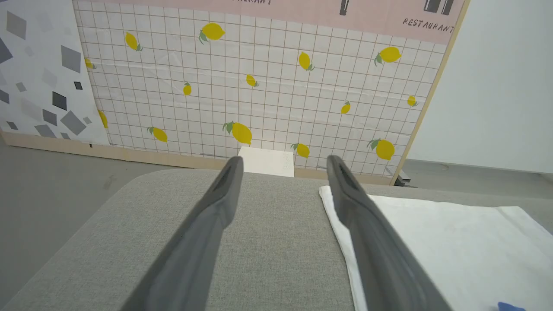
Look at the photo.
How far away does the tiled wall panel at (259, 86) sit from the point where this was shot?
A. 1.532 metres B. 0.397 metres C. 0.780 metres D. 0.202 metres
C.
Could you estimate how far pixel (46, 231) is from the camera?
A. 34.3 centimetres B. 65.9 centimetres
B.
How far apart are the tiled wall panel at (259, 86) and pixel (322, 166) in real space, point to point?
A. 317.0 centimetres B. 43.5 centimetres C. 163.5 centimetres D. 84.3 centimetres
B.
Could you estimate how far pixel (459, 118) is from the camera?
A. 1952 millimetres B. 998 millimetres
B.
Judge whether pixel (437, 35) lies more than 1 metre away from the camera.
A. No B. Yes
A.
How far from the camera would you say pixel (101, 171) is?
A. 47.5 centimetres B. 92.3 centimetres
B.
